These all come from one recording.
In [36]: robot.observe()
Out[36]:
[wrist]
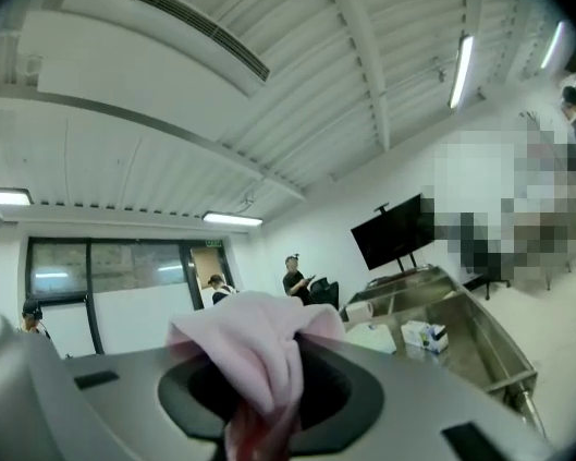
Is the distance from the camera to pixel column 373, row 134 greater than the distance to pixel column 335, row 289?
Yep

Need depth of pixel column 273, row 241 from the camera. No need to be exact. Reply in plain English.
The camera is 3.8 m from pixel column 273, row 241.

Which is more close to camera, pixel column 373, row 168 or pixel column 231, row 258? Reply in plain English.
Pixel column 373, row 168.

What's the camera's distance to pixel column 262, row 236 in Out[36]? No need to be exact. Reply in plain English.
Roughly 4.0 m from the viewpoint.

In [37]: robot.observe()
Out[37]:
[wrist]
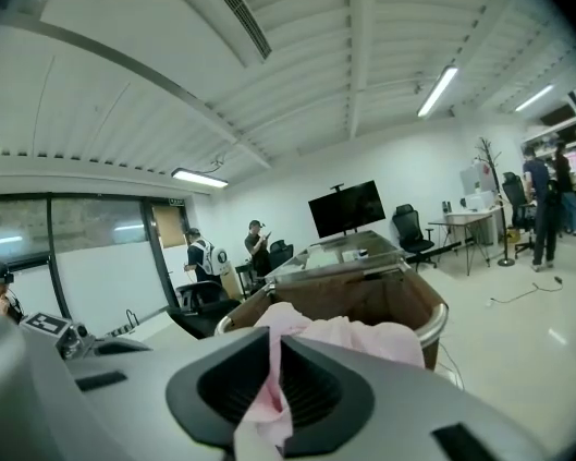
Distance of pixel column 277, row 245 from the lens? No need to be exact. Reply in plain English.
About 2.3 m.

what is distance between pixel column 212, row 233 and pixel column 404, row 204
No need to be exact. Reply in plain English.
Around 4.1 m.

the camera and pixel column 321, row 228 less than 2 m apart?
Nope

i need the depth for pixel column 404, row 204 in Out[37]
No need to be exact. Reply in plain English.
2.9 m.

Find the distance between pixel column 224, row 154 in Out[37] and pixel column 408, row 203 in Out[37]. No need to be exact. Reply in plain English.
About 3.6 m apart.

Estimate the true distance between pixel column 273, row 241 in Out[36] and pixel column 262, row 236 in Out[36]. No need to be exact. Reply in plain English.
roughly 0.4 m

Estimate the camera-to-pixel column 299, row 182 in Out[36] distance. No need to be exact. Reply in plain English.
That's 3.1 m.

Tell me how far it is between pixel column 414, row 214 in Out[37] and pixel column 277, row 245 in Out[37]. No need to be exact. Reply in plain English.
Straight line: 2.7 m.

